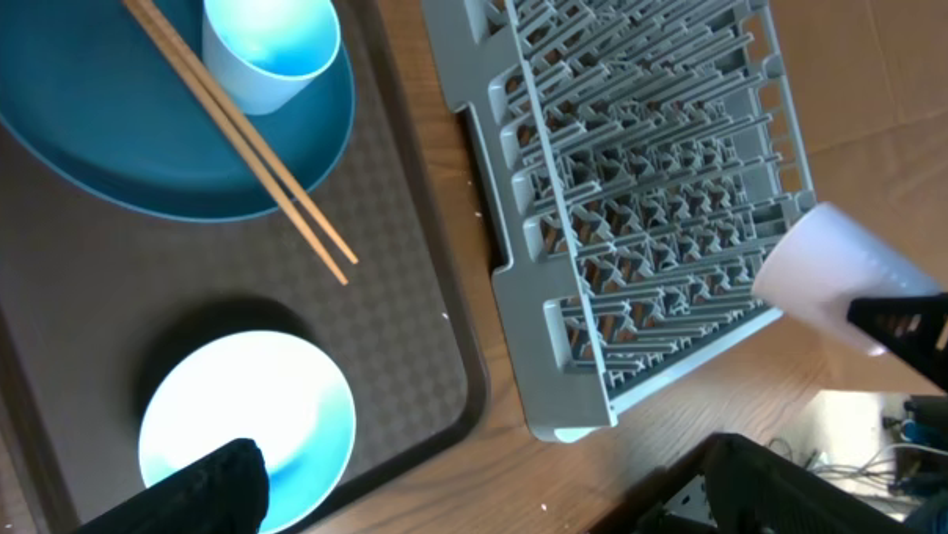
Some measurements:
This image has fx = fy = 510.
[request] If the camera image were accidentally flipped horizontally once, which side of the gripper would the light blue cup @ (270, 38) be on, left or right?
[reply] right
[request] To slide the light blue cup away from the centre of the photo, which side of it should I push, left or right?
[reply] right
